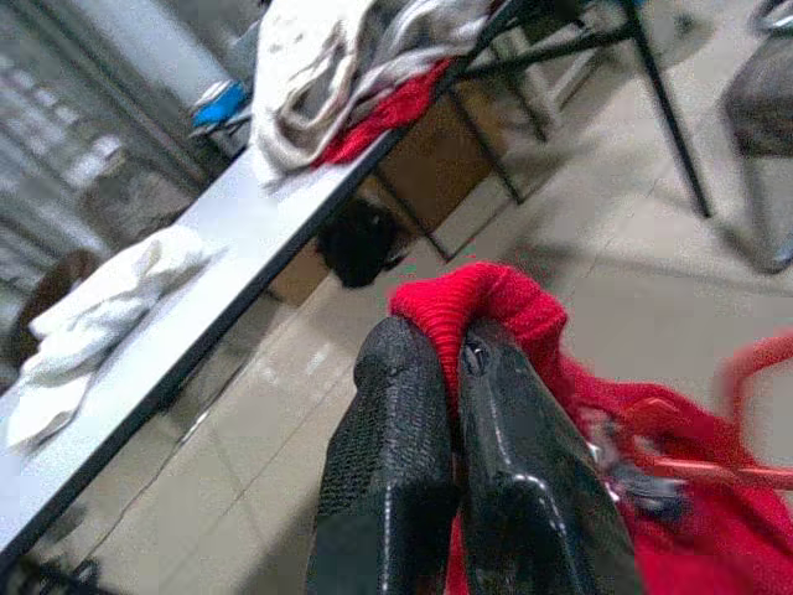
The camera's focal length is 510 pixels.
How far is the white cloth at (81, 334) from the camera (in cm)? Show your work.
Physical size: about 34.6 cm
Endpoints: (9, 419), (175, 225)
Size in the image = sqrt((175 - 9)^2 + (419 - 225)^2) = 255 px
Depth = focal length * physical size / size in the image = 510 * 34.6 / 255 = 69.2 cm
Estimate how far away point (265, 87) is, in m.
0.738
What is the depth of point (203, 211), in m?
0.956
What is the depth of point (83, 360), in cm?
70.5
